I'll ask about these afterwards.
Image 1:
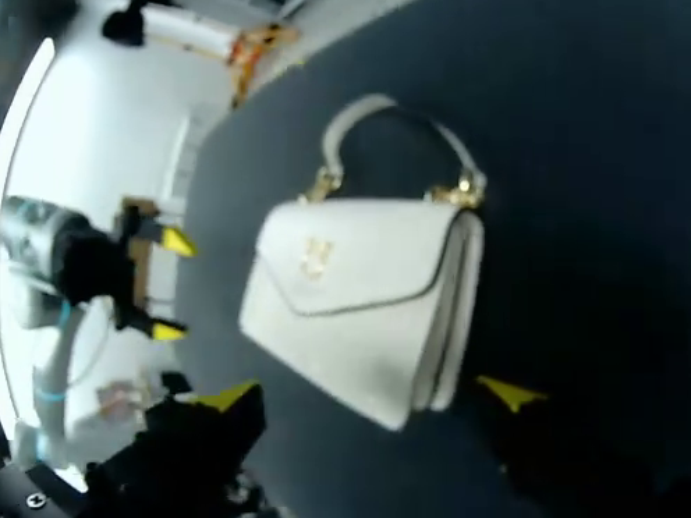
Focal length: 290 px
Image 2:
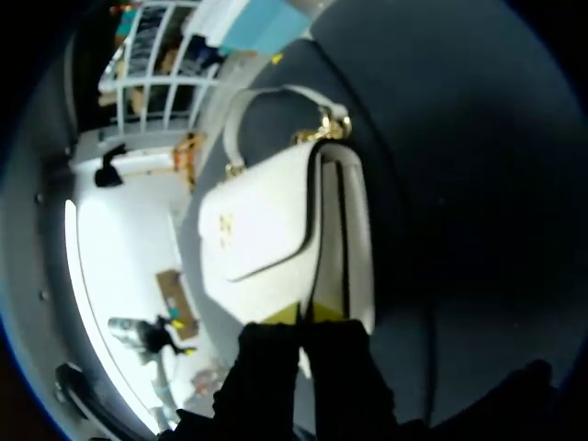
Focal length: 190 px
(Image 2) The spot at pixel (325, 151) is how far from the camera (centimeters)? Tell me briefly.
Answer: It's roughly 10.7 cm from the lens.
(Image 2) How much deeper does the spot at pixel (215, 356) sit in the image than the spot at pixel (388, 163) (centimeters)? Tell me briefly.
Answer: 224.6 cm farther.
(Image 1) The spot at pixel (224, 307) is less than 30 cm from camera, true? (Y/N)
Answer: N
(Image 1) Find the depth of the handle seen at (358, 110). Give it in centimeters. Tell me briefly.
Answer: 28.3 cm from the camera.
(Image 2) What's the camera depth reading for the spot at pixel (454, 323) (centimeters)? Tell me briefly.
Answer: It's roughly 8.4 cm from the lens.
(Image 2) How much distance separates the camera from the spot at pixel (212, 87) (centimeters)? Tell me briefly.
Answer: 214.3 cm or so.
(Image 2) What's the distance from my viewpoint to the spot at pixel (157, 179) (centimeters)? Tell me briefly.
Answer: About 239.6 cm.
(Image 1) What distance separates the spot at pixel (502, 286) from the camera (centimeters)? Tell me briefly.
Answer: Approximately 16.8 cm.
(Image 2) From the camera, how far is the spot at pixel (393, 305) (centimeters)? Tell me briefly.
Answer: Depth: 11.7 cm.
